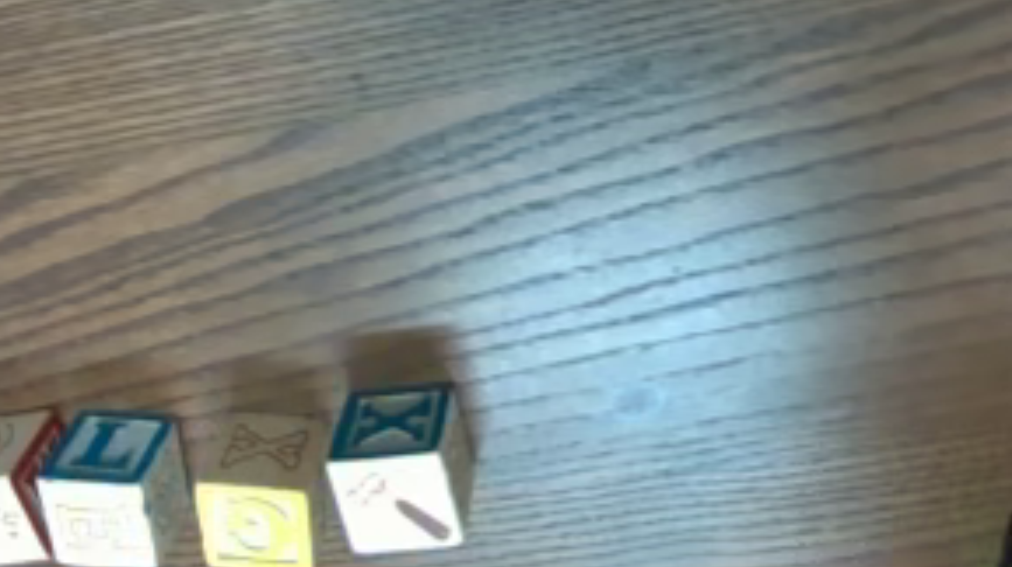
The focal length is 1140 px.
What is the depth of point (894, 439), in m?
0.29
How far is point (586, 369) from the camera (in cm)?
29.6
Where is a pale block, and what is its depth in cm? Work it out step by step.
Pixel: (400, 453)
Edges: (393, 388), (408, 552)
Size in the image = √((408 - 393)² + (552 - 388)²) = 165 px
Physical size ≈ 4.2 cm
Distance = focal length · physical size / size in the image = 1140 · 4.2 / 165 = 29.0 cm
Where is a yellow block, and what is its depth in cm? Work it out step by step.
Pixel: (253, 519)
Edges: (201, 530), (309, 530)
Size in the image = 309 - 201 = 108 px
Physical size ≈ 3.0 cm
Distance = focal length · physical size / size in the image = 1140 · 3.0 / 108 = 31.7 cm
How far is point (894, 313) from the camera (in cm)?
27.7
